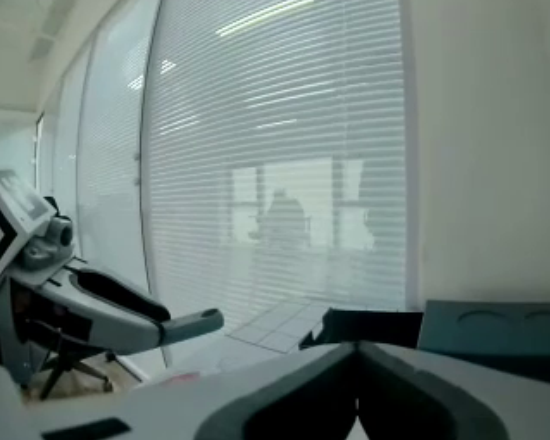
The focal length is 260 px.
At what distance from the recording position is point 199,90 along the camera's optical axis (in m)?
0.852

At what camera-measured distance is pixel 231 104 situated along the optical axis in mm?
760

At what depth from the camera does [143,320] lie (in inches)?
8.27

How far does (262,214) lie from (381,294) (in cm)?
36.7

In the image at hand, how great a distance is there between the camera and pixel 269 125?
2.229 feet

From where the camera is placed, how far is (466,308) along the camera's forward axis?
30.5cm

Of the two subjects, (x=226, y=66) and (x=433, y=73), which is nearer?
(x=433, y=73)

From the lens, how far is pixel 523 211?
1.058 feet

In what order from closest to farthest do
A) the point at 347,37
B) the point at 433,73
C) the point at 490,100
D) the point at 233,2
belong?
the point at 490,100 → the point at 433,73 → the point at 347,37 → the point at 233,2

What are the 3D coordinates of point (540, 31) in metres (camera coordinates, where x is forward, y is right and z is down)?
(0.256, 0.467, -0.376)

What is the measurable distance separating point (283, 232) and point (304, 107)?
0.315 metres

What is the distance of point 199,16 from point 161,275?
99.2 cm

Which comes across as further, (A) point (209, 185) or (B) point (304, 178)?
(A) point (209, 185)

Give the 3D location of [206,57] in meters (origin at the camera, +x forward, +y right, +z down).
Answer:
(0.832, -0.259, -0.538)

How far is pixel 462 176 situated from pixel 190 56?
0.972 m

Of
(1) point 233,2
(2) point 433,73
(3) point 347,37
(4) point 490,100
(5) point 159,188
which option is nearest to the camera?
(4) point 490,100

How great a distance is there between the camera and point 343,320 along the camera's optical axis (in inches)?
16.95

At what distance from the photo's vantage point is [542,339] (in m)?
0.180

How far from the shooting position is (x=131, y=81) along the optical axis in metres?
1.162

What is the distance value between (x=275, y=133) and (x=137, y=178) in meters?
0.737

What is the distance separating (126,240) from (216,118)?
2.563 feet

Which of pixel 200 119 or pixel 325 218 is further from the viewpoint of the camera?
pixel 200 119

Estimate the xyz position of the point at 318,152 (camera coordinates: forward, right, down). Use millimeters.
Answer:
(599, 96, -159)
